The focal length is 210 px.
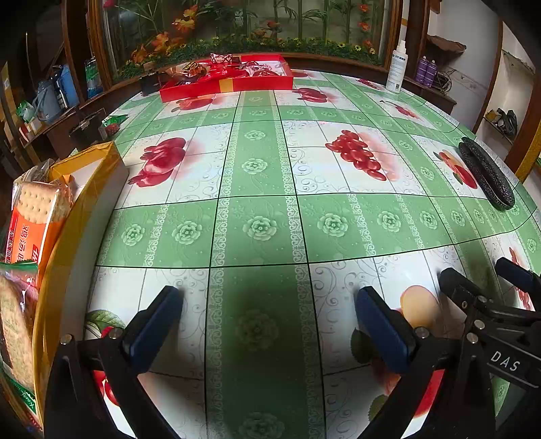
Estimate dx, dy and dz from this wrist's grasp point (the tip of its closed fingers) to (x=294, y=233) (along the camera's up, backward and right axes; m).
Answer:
(0.031, -0.009, 0.018)

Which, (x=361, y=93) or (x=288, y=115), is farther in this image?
(x=361, y=93)

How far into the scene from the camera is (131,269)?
0.121 metres

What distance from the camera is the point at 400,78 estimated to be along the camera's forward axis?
38.2 centimetres

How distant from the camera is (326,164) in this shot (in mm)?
185

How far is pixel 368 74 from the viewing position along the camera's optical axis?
3.047 ft

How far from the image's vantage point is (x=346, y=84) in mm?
389

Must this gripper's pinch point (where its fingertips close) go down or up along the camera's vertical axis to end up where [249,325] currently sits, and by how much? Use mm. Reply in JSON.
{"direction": "down", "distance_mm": 18}

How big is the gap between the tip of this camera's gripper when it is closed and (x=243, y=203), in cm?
6.1

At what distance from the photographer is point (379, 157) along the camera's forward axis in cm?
19.9

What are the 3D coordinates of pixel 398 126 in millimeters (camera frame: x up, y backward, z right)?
(166, -263, 213)

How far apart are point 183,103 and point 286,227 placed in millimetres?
328

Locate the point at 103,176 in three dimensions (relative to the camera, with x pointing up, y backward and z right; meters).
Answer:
(0.044, -0.134, -0.144)

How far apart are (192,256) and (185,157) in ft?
0.394

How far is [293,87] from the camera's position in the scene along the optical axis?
346mm

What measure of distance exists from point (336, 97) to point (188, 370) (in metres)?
0.430

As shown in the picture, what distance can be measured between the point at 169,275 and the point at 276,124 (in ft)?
0.683

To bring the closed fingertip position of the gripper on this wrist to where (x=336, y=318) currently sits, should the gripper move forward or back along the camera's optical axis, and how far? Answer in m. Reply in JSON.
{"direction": "back", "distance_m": 0.025}

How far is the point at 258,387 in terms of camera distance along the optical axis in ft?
0.272

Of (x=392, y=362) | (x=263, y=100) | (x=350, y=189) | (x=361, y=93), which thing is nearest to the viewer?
(x=392, y=362)

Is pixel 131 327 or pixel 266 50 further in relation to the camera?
pixel 266 50

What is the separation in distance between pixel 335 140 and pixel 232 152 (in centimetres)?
11.6

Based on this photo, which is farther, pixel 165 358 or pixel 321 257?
pixel 321 257

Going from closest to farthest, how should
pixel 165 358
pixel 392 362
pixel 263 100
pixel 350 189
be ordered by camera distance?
pixel 392 362 → pixel 165 358 → pixel 350 189 → pixel 263 100

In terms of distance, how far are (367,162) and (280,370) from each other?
19.8cm

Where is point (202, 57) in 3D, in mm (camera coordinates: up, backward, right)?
(968, -848, -378)

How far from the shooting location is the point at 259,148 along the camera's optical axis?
0.201 m
